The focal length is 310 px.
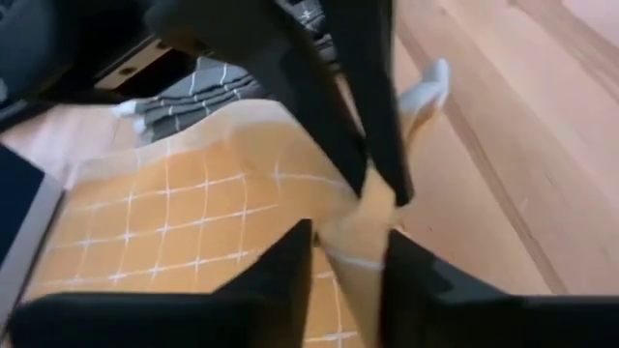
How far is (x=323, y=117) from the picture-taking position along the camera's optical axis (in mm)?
90

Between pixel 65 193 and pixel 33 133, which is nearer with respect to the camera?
pixel 65 193

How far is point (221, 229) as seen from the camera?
0.207 m

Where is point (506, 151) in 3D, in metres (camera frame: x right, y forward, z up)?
(0.111, 0.177, 0.015)

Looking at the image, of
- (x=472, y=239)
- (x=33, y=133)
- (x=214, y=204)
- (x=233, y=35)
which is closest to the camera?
(x=233, y=35)

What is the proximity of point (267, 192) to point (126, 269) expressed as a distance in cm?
12.5

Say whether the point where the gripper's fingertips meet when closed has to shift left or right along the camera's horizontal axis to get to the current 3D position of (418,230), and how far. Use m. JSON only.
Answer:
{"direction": "right", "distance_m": 0.048}

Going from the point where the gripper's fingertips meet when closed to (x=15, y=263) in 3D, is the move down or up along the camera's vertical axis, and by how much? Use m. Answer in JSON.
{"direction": "down", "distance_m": 0.052}

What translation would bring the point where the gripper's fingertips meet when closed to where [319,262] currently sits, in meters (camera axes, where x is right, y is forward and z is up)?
(-0.006, 0.068, -0.029)

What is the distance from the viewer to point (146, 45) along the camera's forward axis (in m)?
0.109

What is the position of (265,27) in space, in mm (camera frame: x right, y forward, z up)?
(-12, 83, 40)

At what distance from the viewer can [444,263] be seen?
71 mm

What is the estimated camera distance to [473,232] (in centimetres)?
16.0

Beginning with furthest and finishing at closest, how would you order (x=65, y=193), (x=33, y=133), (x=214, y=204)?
1. (x=33, y=133)
2. (x=65, y=193)
3. (x=214, y=204)

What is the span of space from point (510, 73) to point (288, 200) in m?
0.167

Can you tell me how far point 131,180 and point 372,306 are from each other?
0.849 feet

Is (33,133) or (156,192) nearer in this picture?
(156,192)

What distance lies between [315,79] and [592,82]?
7.44 inches

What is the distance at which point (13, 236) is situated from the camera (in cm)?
25.9

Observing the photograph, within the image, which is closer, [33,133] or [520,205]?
[520,205]

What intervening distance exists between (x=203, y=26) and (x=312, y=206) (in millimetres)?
130

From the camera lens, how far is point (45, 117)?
1.444 feet

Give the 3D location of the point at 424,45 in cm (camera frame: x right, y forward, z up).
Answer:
(8.8, 24.6, 10.4)

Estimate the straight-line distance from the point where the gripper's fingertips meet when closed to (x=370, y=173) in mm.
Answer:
28

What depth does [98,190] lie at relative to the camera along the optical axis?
0.291m

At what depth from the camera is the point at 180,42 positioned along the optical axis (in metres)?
0.088

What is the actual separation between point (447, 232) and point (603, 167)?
8.2 cm
